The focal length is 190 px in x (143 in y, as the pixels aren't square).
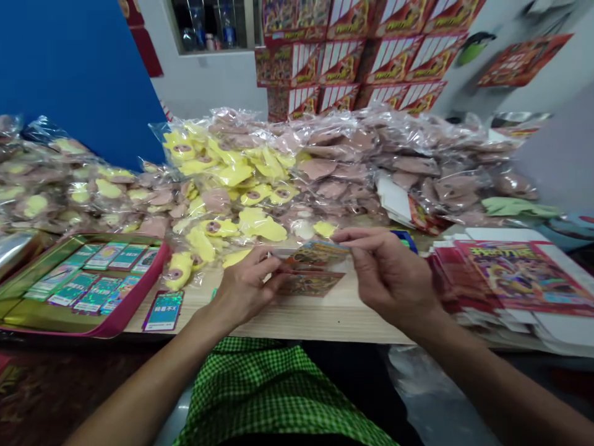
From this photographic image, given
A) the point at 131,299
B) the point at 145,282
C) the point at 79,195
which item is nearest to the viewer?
the point at 131,299

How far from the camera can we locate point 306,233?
0.514 metres

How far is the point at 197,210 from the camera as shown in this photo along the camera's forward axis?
454mm

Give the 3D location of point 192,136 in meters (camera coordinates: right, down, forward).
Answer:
(-0.252, -0.278, 0.432)

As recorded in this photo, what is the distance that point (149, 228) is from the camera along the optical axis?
452 mm

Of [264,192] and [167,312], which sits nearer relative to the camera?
[167,312]

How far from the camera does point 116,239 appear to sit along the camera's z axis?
0.438 meters

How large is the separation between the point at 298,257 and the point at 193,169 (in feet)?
1.248

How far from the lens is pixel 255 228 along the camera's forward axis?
1.543 feet

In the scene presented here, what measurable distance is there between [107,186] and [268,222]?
436mm

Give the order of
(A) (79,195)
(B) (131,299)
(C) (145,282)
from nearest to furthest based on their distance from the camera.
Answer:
(B) (131,299) < (C) (145,282) < (A) (79,195)

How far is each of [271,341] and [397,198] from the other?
55.5 cm

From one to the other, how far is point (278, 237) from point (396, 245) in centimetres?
33.4

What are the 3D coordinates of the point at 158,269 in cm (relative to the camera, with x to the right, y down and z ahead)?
(-29.3, 13.2, 36.3)

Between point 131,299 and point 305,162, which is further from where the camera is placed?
point 305,162

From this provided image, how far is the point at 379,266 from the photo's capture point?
20.9cm

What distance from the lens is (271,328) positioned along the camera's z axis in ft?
1.117

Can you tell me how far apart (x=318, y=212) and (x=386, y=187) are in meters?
0.184

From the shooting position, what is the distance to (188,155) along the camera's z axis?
42.2 cm

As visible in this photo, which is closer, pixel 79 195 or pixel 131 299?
pixel 131 299

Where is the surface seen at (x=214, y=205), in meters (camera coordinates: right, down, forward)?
(-0.210, -0.058, 0.462)

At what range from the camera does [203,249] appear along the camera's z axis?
389 mm

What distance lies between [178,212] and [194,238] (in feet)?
0.527
